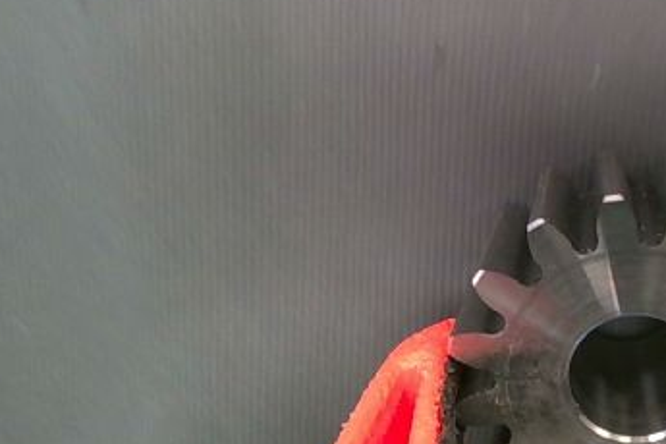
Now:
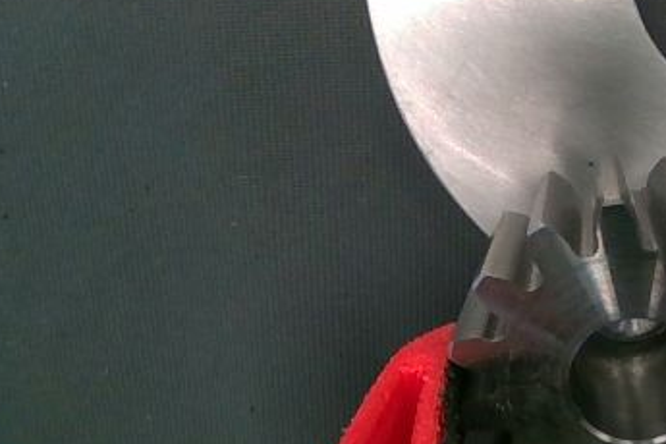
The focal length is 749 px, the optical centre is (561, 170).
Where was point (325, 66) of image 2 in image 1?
out of view
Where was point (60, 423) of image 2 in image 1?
out of view
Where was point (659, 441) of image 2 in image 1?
moved
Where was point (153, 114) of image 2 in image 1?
out of view
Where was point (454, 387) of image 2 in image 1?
on the gripper
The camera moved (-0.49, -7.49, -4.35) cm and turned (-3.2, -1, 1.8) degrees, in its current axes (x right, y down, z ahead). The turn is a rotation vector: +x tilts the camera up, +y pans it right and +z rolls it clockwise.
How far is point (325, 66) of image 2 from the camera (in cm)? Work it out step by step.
Same point in image 1: out of view, so can't triangulate
Depth by eye ≈ 13.1 cm
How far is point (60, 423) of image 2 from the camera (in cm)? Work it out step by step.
Same point in image 1: out of view, so can't triangulate
Depth by eye ≈ 15.4 cm
